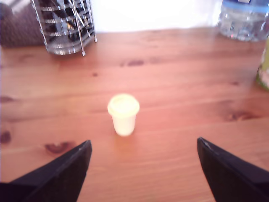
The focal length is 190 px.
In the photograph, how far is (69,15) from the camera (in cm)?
39.3

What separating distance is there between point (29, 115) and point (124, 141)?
149mm

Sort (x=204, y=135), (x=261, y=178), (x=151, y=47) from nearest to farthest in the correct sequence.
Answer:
(x=261, y=178)
(x=204, y=135)
(x=151, y=47)

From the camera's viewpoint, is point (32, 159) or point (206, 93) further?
point (206, 93)

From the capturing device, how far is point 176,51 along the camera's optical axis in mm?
457

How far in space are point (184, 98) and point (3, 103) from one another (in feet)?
0.933

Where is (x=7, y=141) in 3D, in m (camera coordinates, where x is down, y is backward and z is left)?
(0.048, -0.234, 0.157)

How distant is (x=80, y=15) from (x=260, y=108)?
15.44 inches

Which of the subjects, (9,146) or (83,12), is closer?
(9,146)

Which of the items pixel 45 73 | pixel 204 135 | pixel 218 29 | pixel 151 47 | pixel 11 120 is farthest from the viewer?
pixel 218 29

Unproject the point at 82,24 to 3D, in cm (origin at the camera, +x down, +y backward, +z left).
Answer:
(-17.8, -43.4, 12.0)

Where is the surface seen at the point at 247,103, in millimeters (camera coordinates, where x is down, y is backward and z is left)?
(1, -290, -170)

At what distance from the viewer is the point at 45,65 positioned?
0.401 metres

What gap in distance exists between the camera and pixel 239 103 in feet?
0.950

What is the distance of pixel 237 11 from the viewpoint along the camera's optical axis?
18.53 inches

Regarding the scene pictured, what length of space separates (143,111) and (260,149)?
0.151 meters

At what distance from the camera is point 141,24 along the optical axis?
22.39 inches

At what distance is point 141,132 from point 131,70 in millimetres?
172

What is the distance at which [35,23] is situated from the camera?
440mm

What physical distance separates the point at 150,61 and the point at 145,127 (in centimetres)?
20.5

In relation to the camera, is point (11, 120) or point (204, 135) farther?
point (11, 120)

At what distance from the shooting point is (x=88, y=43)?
1.653 feet

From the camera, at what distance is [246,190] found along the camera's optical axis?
0.076 meters
